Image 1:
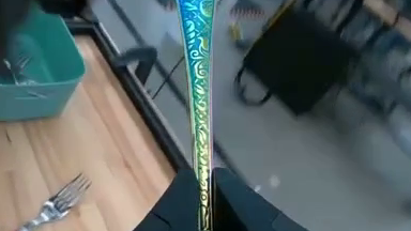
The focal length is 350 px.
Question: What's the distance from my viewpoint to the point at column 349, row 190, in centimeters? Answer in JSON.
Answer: {"answer_cm": 225}

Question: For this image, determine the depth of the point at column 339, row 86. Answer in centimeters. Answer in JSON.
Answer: {"answer_cm": 268}

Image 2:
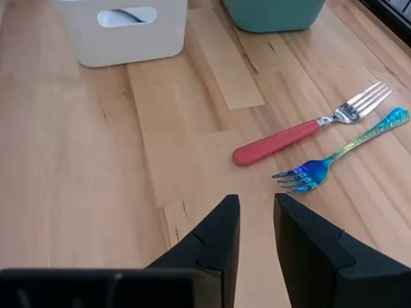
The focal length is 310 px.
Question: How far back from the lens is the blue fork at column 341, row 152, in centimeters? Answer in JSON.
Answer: {"answer_cm": 29}

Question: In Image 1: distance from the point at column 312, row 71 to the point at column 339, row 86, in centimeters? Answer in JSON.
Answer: {"answer_cm": 44}

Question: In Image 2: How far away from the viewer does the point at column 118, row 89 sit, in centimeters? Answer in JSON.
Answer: {"answer_cm": 34}

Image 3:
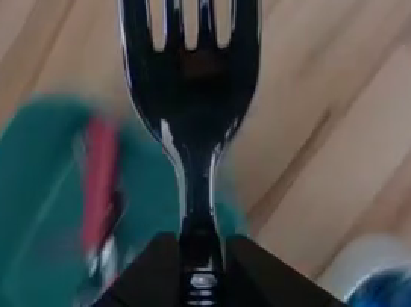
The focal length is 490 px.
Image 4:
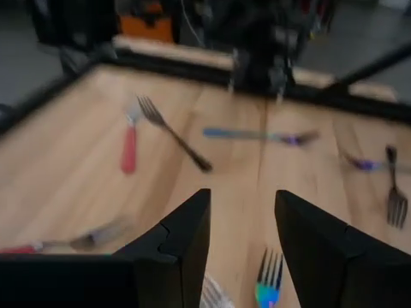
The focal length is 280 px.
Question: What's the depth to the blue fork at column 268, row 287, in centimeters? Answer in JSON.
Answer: {"answer_cm": 27}

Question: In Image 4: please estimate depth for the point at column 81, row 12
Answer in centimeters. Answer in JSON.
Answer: {"answer_cm": 250}

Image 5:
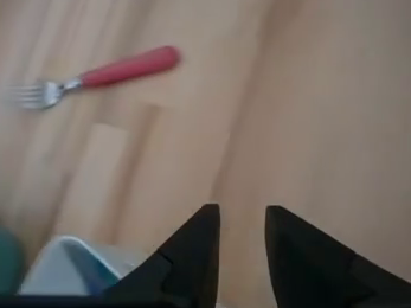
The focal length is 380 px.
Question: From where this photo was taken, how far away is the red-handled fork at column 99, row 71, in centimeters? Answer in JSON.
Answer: {"answer_cm": 35}

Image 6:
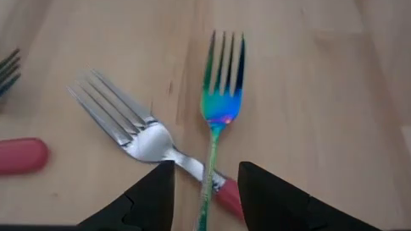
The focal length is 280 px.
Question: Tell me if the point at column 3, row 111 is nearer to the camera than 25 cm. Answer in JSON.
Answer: {"answer": true}

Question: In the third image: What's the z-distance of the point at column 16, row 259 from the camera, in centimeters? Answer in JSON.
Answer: {"answer_cm": 35}

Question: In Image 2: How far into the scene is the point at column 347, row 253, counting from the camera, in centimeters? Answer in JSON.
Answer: {"answer_cm": 6}

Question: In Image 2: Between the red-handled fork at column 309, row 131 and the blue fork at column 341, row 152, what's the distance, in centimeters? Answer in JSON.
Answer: {"answer_cm": 4}

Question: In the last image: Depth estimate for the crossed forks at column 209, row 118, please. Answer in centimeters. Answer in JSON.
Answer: {"answer_cm": 16}

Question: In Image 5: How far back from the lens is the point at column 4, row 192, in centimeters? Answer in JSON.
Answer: {"answer_cm": 38}

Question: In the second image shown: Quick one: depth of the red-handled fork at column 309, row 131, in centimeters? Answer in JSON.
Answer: {"answer_cm": 30}

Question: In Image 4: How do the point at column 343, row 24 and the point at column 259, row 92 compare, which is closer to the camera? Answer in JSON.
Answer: {"answer": "point at column 259, row 92"}

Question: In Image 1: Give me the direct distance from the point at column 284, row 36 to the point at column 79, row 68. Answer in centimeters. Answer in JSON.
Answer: {"answer_cm": 209}

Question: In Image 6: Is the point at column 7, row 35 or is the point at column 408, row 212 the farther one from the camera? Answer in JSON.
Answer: {"answer": "point at column 7, row 35"}

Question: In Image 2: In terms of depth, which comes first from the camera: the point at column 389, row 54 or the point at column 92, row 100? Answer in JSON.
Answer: {"answer": "point at column 92, row 100"}

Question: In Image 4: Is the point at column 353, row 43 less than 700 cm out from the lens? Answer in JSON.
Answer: {"answer": true}

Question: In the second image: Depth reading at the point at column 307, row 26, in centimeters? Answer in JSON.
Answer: {"answer_cm": 41}

